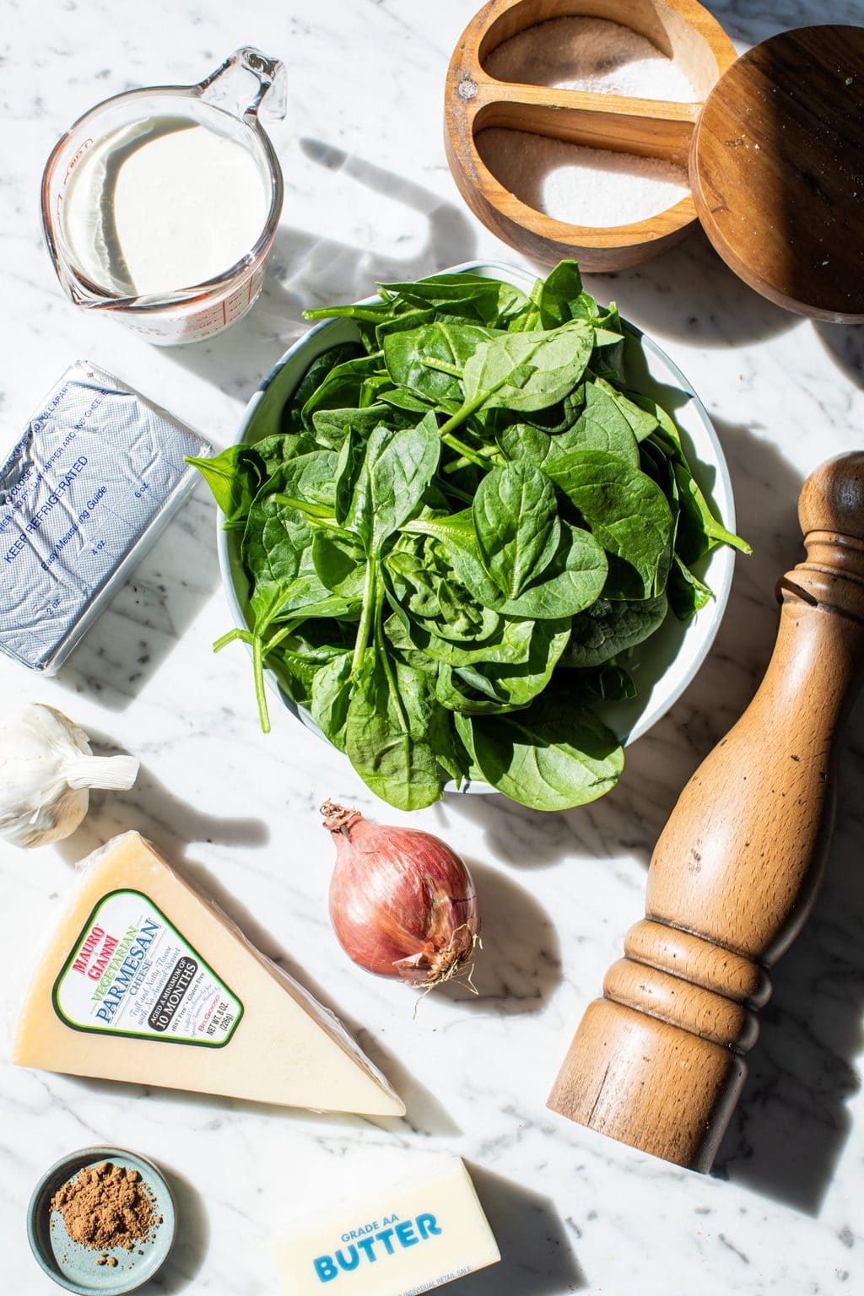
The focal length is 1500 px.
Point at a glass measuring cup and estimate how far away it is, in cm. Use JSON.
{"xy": [200, 109], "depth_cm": 66.6}
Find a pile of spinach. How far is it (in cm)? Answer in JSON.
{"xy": [467, 537], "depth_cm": 57.4}
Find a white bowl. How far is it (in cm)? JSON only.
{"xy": [704, 456], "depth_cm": 62.0}
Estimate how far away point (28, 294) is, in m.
0.711
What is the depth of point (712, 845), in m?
0.616
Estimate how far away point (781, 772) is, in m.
0.617
